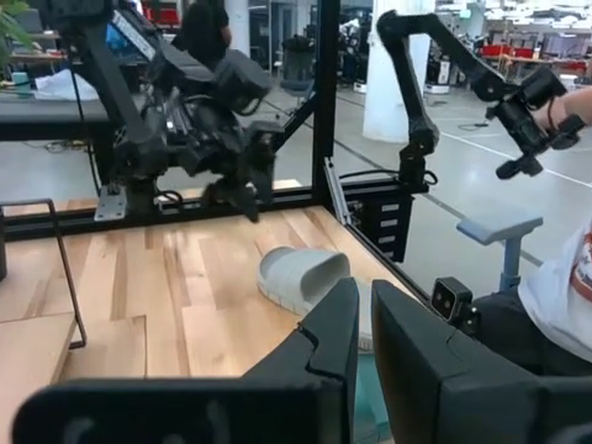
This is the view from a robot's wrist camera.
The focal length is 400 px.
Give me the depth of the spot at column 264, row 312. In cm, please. Approximately 51.6 cm
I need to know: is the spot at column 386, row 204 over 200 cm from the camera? No
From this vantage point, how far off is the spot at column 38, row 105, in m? Approximately 1.119 m
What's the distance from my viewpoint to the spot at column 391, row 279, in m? Approximately 0.573 m
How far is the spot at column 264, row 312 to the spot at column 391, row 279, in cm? Approximately 19.1 cm
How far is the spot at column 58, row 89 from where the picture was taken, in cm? Approximately 120.1 cm
